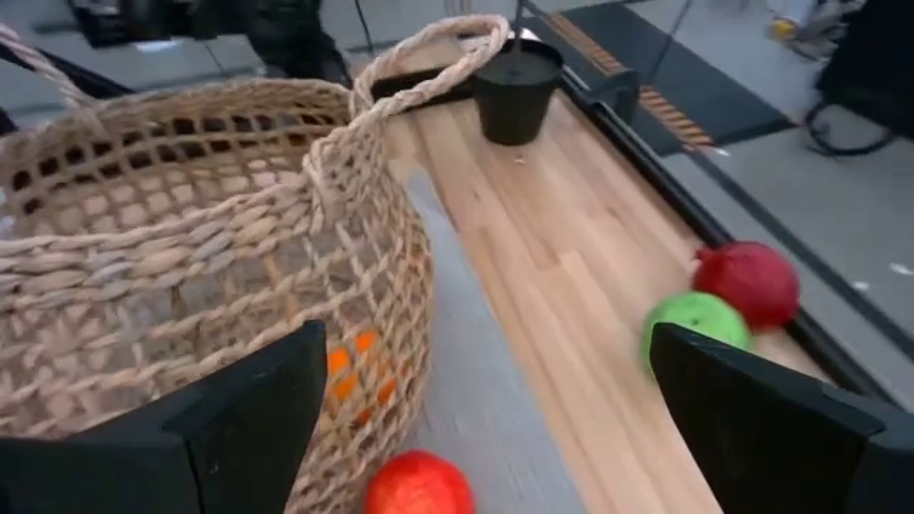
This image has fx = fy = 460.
To stack the red fruit at 420,486 on top of the green fruit at 696,311, which way across the picture must the red fruit at 420,486 be moved, left or right? Format: JSON
=> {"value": "right"}
A pointer held at the green fruit at 696,311 should indicate the red fruit at 420,486. Which way in the image does it aim horizontally, left or right? Format: JSON
=> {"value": "left"}
